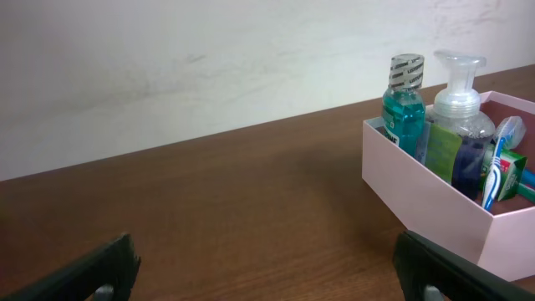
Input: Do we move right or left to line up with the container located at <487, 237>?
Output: Right
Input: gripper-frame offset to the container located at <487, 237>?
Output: Right: 16.2 cm; down: 7.1 cm; forward: 7.9 cm
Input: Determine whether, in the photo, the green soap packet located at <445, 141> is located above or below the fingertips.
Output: Above
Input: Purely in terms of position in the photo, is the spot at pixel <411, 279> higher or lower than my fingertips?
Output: Lower
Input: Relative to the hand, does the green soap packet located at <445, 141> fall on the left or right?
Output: Right
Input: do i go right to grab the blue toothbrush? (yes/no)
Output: Yes
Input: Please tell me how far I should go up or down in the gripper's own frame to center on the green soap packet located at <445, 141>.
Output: Down: 5.2 cm
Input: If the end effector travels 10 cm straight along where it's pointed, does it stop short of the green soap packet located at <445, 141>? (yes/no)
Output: Yes
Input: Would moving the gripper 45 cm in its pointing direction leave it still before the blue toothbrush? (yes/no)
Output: No
